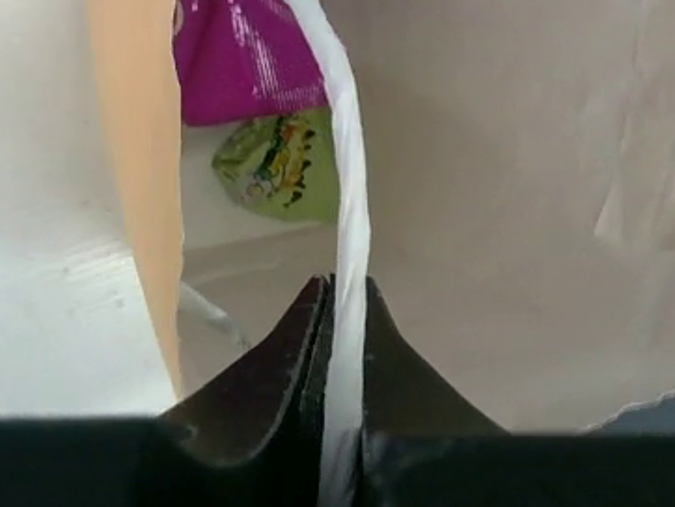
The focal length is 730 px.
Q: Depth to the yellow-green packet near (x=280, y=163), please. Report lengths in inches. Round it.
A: ~15 inches.
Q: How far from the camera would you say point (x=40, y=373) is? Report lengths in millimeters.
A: ~383 millimeters.
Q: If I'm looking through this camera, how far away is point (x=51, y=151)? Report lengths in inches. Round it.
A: ~14 inches.
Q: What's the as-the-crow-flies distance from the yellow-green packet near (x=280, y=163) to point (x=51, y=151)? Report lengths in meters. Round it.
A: ~0.11 meters.
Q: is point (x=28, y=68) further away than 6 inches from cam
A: Yes.
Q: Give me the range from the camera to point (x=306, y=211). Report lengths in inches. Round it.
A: ~16 inches.
